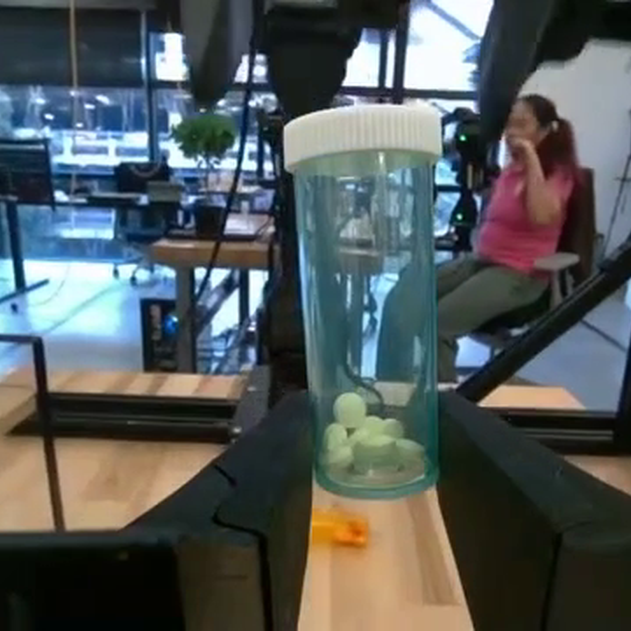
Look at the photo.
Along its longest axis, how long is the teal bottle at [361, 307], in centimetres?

6.7cm

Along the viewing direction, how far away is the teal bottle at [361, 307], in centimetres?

9.9cm

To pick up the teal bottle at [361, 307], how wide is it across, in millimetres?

24mm

